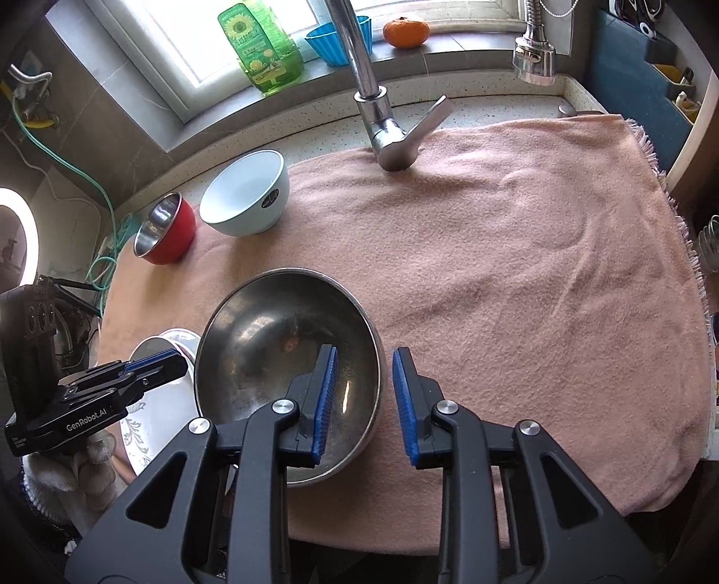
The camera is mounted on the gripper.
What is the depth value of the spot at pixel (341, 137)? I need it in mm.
Somewhere near 389 mm.
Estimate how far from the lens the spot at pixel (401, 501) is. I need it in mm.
Roughly 168 mm from the viewpoint.
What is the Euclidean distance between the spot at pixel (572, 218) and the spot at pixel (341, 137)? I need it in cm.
It comes to 34.2 cm.
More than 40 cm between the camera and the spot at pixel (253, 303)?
no
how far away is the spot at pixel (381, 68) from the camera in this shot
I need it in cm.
Maybe 33.2 cm.
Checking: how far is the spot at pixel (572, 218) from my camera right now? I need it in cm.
About 20.5 cm from the camera.
